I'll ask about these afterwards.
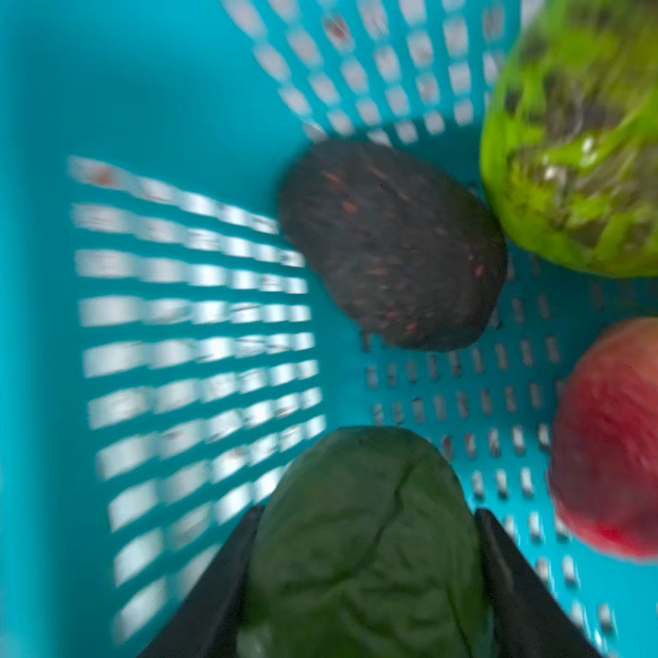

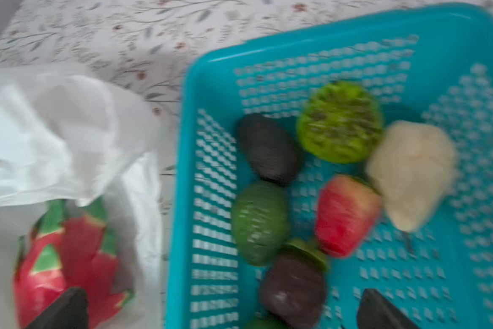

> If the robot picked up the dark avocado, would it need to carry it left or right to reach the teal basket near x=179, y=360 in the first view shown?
left
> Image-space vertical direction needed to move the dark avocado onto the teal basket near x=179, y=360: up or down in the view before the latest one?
down
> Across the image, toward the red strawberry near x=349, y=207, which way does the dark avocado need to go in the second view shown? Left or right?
right
